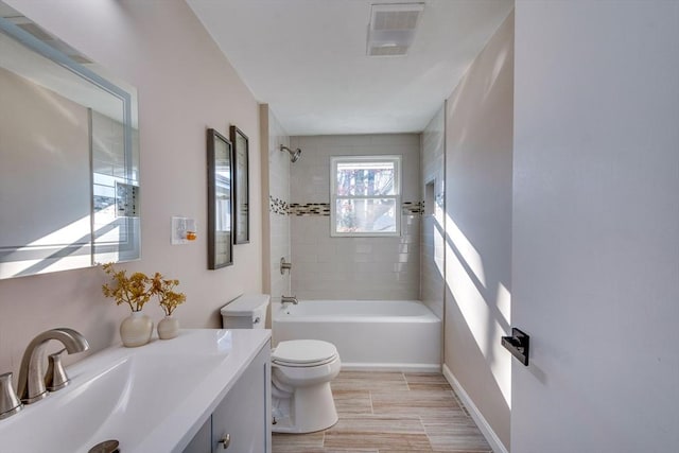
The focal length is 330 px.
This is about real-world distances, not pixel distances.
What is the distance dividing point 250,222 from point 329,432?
1.57 meters

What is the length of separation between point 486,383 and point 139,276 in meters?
2.01

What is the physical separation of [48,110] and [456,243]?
96.3 inches

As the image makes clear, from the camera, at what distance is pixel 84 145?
37.8 inches

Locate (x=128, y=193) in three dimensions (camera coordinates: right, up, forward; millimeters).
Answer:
(-744, 116, 1149)

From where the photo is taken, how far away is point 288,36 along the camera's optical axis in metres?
1.86

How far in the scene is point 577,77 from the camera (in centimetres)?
69

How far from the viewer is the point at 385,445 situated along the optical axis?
77.7 inches

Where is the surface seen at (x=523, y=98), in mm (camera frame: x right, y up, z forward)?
(519, 362, 917)

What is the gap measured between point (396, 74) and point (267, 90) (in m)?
1.01

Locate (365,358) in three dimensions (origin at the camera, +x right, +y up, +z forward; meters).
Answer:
(0.24, -1.22, 3.02)

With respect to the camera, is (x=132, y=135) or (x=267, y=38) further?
(x=267, y=38)

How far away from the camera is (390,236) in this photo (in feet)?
12.8

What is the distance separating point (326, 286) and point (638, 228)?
3538 millimetres

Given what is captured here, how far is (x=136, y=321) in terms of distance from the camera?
44.4 inches

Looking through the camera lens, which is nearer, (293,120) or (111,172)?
(111,172)

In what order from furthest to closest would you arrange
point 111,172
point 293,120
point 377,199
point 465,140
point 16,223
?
point 377,199 → point 293,120 → point 465,140 → point 111,172 → point 16,223

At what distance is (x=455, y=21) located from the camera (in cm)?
174

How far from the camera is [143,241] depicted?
127cm

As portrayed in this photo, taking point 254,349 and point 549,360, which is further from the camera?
point 254,349

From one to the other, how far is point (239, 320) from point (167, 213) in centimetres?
80

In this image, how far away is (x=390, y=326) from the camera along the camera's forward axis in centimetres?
301

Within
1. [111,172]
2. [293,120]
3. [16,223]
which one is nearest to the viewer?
[16,223]
